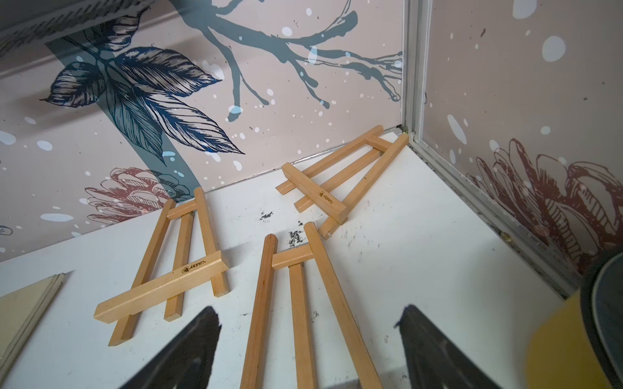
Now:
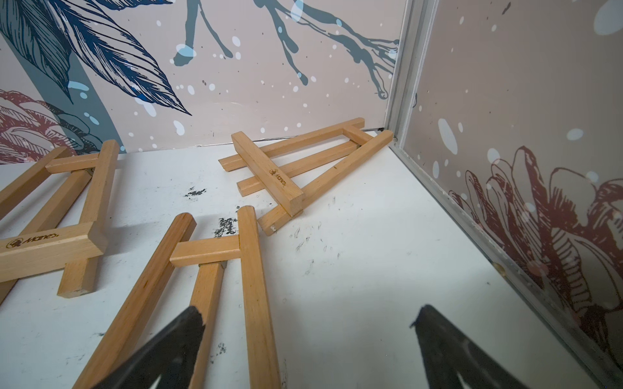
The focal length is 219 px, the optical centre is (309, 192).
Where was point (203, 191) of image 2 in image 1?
[271, 213]
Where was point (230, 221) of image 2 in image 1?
[296, 233]
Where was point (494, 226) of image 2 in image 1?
[505, 200]
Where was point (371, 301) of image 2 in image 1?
[406, 273]
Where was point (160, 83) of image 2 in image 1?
[220, 137]
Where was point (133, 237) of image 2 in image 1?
[238, 254]
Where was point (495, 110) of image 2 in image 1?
[489, 110]
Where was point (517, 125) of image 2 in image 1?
[507, 122]
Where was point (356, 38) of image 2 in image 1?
[364, 61]
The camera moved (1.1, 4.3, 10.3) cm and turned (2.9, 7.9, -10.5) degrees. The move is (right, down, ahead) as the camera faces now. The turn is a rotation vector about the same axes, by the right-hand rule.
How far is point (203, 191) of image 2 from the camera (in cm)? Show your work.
Same point in image 1: (271, 213)
Lens distortion: small
Corrected for the turn = (271, 213) rotated by (-2.9, -7.9, 10.5) degrees = (234, 215)
Shift in x = 234 − 203 = 31 px
Pixels from centre = 234 − 309 = -75 px
Depth = (focal length × move right − pixels from centre × move ahead) ÷ shift = (219 × 1.1 − (-75) × 10.3) ÷ 31 = (240.9 − (-772.5)) ÷ 31 = 1013.4 ÷ 31 = 32.7 cm
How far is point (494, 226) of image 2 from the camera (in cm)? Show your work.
Same point in image 1: (505, 200)
Lens distortion: small
Corrected for the turn = (505, 200) rotated by (-2.9, -7.9, 10.5) degrees = (452, 239)
Shift in x = 452 − 494 = -42 px
Pixels from centre = 452 − 309 = 143 px
Depth = (focal length × move right − pixels from centre × move ahead) ÷ shift = (219 × 1.1 − 143 × 10.3) ÷ (-42) = (240.9 − 1472.9) ÷ (-42) = -1232 ÷ (-42) = 29.3 cm
